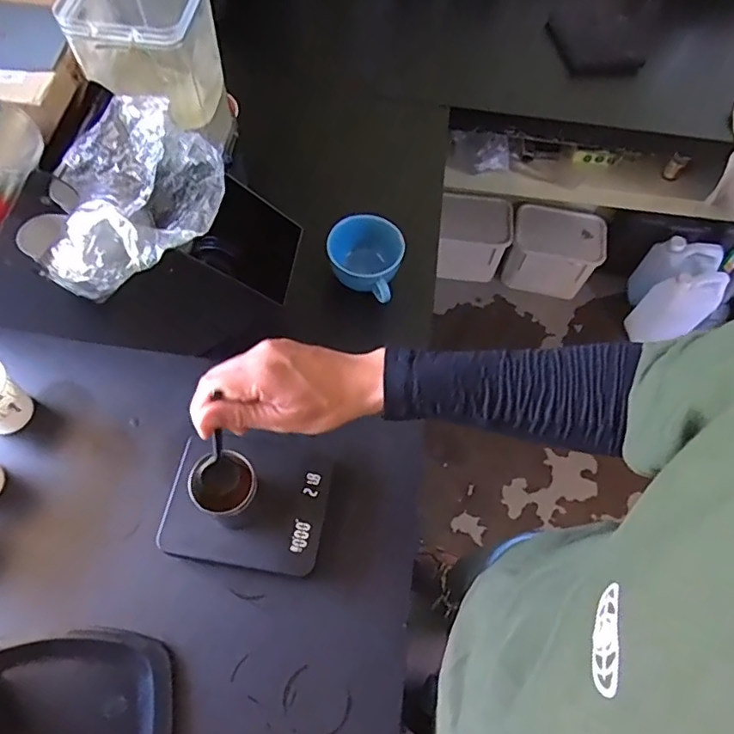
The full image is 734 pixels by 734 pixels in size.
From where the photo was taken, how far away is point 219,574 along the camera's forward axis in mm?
553

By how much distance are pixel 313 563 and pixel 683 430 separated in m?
0.376

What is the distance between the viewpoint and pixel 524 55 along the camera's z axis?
40.70 inches

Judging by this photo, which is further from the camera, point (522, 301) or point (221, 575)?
point (522, 301)

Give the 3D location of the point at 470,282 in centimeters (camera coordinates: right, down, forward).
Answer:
(35.0, -28.6, 183.6)

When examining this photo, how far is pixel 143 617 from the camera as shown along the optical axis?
1.758 ft

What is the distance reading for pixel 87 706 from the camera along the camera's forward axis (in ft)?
1.644

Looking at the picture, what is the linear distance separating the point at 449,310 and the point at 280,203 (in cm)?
94.7

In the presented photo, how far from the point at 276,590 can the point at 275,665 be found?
0.218 feet

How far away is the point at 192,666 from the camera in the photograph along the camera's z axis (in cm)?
52.4

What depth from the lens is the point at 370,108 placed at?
877mm

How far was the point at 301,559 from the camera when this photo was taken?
21.39 inches

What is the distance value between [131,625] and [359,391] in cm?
34.3

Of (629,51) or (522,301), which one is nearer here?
(629,51)

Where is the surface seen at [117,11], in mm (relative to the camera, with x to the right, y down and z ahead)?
(-241, -343, 525)

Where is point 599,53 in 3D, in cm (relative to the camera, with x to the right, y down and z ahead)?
(42.0, -56.5, 98.1)

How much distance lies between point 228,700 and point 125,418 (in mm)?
315

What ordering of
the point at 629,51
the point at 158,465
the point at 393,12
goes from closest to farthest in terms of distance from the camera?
the point at 158,465, the point at 629,51, the point at 393,12

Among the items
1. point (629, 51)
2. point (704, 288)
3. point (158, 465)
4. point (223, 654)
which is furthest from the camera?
point (704, 288)

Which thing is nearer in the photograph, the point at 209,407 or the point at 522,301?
the point at 209,407

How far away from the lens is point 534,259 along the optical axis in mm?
1718

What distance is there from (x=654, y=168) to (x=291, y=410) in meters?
1.042

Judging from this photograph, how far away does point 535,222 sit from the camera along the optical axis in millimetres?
1684
